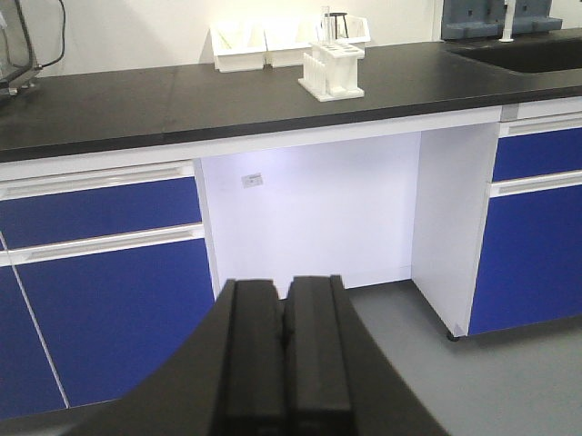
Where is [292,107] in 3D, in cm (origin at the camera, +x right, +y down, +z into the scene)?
(2.2, -19.0, 93.6)

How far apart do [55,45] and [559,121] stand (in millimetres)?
1407

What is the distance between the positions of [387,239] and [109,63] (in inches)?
42.46

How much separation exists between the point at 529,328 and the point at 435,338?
0.286m

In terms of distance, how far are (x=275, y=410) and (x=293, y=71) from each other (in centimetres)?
126.1

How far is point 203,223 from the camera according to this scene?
0.952 m

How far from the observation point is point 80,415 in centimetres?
117.7

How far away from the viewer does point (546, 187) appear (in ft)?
3.466

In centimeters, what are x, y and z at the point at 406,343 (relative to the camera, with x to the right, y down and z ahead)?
(37.0, 43.2, 133.4)

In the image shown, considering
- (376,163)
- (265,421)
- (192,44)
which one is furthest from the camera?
(192,44)

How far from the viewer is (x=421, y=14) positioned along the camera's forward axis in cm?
156.2

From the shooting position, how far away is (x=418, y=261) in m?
1.488

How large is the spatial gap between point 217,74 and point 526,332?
118.7 cm

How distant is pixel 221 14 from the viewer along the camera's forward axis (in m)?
1.452

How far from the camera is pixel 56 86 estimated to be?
127.9 cm

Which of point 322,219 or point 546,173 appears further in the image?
point 322,219

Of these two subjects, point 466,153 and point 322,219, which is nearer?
point 466,153

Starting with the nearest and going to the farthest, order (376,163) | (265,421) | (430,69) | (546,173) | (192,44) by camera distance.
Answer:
(265,421), (546,173), (430,69), (376,163), (192,44)

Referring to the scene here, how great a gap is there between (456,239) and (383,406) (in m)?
1.247

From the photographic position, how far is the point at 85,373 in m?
1.060

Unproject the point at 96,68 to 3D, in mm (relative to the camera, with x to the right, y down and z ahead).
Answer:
(-599, -421, 1455)

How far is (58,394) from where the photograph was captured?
1.076 m

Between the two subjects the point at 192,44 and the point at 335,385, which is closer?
the point at 335,385
